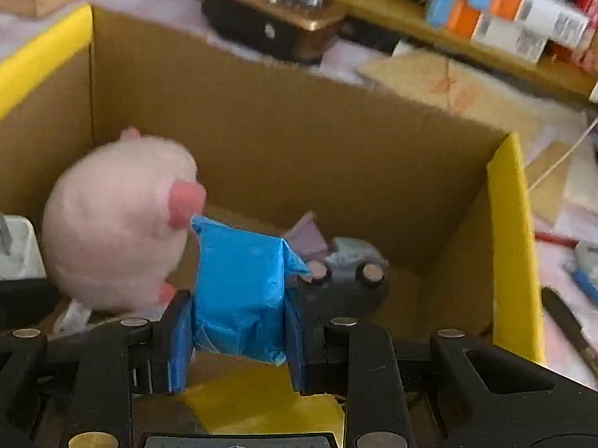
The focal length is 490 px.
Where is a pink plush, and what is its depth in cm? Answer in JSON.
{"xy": [118, 213], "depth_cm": 20.6}
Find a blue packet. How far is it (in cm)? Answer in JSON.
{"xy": [239, 290], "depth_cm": 13.3}
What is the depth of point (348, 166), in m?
0.26
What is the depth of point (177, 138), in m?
0.28
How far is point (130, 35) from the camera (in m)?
0.25
